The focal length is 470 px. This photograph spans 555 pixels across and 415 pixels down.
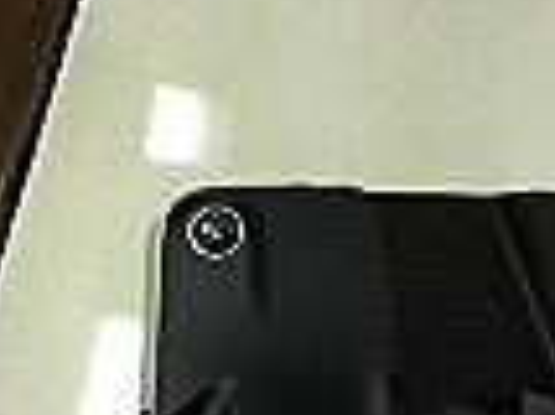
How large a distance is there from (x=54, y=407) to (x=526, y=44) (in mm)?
1114

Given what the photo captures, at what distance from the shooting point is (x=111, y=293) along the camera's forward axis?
0.696m

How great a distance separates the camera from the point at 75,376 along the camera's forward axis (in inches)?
25.84

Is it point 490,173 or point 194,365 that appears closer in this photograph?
point 194,365

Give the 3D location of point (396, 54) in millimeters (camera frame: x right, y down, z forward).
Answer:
(241, -309, 935)

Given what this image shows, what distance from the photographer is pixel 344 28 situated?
93.0cm

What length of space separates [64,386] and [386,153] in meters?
0.635

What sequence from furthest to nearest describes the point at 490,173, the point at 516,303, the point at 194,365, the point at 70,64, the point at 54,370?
the point at 490,173, the point at 70,64, the point at 54,370, the point at 516,303, the point at 194,365

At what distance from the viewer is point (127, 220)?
0.733m

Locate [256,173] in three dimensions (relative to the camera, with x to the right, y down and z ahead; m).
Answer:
(-0.035, -0.058, 0.807)

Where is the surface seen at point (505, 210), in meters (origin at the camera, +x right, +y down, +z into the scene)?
(0.281, 0.003, 0.566)

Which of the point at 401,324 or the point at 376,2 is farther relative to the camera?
the point at 376,2

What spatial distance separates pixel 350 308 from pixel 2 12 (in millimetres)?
738

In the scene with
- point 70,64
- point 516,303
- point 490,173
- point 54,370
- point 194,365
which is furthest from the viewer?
point 490,173

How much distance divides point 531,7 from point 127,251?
1.014 metres

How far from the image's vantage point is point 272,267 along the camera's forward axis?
0.505m

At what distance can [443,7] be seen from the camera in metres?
0.993

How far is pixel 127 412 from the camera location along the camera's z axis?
65.5cm

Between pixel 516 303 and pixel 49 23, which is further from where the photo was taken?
pixel 49 23

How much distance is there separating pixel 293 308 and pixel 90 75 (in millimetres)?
545

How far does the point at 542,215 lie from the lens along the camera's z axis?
552mm

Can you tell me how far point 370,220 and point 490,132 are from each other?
1.783 feet

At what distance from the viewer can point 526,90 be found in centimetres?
97.2
